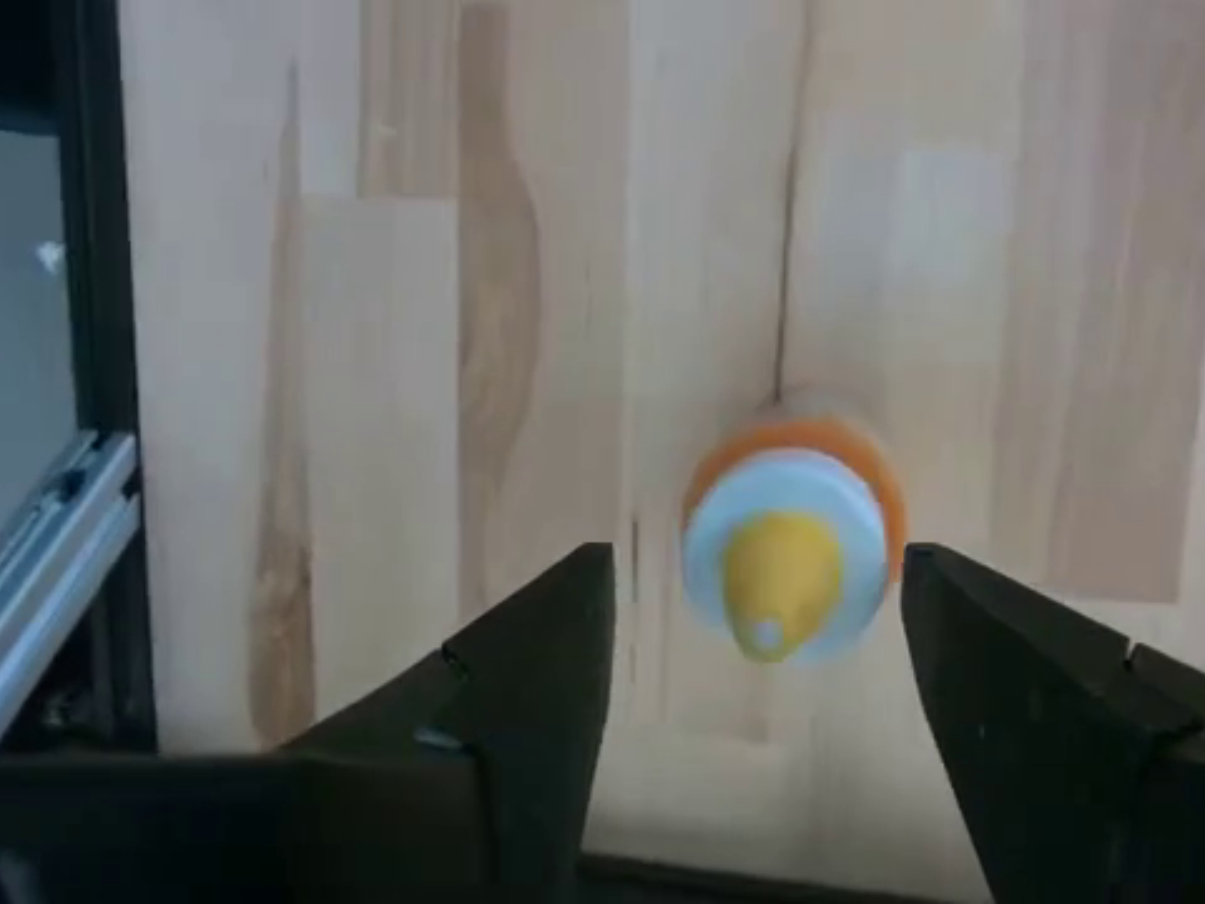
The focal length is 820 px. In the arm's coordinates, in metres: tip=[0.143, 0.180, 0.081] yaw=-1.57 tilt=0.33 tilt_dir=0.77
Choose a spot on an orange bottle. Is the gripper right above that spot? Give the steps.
Orange bottle: at (784, 558)
Going straight down, the gripper lands at: (778, 587)
Offset right in the picture ~ 0.003 m
Offset up in the picture ~ 0.007 m
Picture right, in the arm's axes = (cos(yaw), sin(yaw)) = (cos(-1.57), sin(-1.57)) = (0.001, -1.000)
Picture up, in the arm's axes = (-sin(yaw), cos(yaw)) = (1.000, 0.001)
Move = offset right * picture right + offset up * picture up = 0.003 * (0.001, -1.000) + 0.007 * (1.000, 0.001) = (0.007, -0.003) m
New position = tip + move = (0.143, 0.180) + (0.007, -0.003) = (0.150, 0.177) m
Distance to move = sqrt(0.007**2 + (-0.003)**2) = 0.008 m
Lined up (within 0.02 m)? 0.008 < 0.02, so yes
